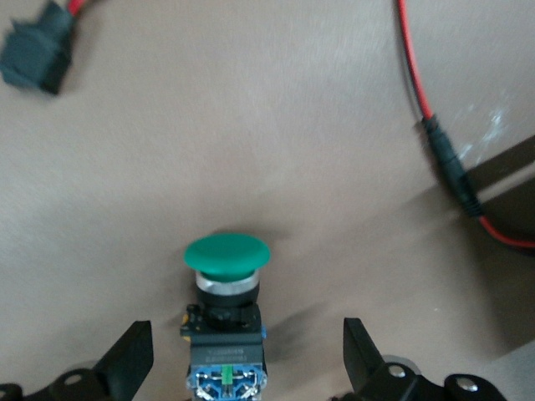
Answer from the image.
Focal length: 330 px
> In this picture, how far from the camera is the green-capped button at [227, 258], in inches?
It's roughly 5.5 inches from the lens.
